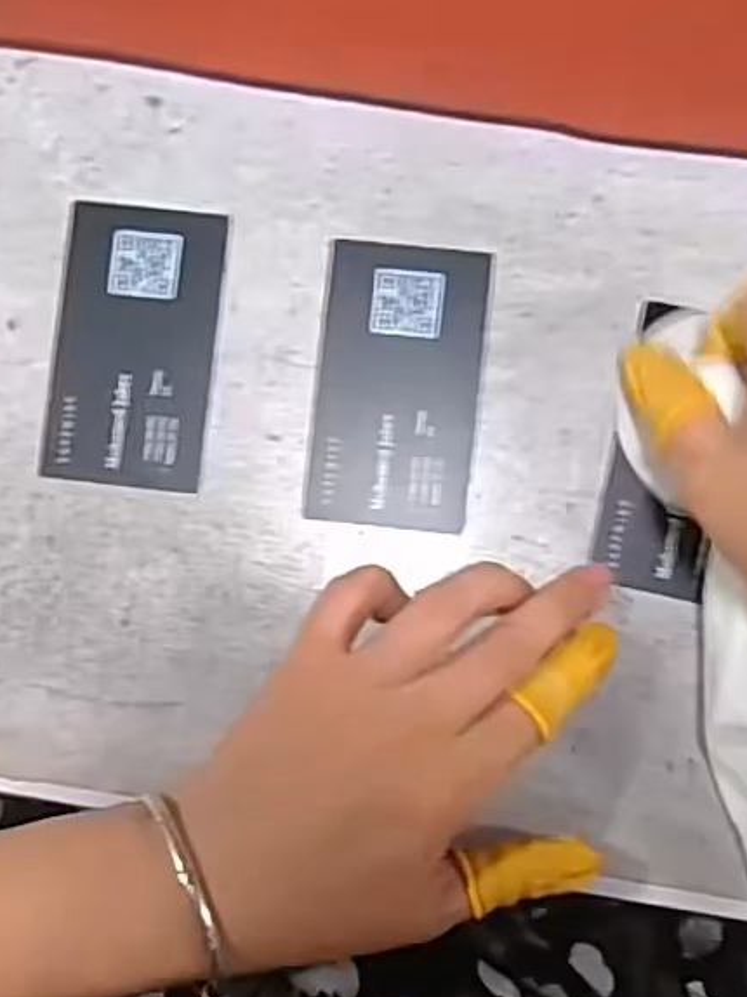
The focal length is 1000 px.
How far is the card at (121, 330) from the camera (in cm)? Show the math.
Endpoints: (151, 209), (117, 487)
Actual size ≈ 8.7 cm
Apparent size = √((151 − 117)² + (487 − 209)²) = 280 px
Distance from the camera = focal length × actual size ÷ apparent size = 1000 × 8.7 ÷ 280 = 31.1 cm
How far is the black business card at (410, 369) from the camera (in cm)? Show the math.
Endpoints: (417, 247), (386, 529)
Actual size ≈ 8.7 cm
Apparent size = √((417 − 386)² + (529 − 247)²) = 284 px
Distance from the camera = focal length × actual size ÷ apparent size = 1000 × 8.7 ÷ 284 = 30.6 cm
